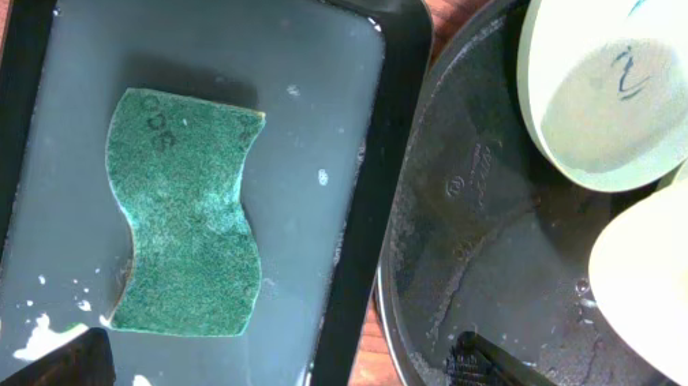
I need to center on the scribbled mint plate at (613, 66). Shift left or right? right
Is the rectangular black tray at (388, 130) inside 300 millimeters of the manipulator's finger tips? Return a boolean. True
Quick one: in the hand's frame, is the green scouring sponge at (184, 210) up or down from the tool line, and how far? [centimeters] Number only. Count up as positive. -2.7
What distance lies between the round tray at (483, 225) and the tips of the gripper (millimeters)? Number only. 237
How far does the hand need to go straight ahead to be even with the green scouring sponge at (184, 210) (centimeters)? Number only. 11.7
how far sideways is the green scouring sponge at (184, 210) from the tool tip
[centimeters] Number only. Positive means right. -4.6
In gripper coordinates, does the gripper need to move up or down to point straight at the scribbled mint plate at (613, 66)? up
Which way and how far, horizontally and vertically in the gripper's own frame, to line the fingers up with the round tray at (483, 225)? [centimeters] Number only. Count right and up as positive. (13.3, -7.2)
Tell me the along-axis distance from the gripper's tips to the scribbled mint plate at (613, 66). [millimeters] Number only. 231
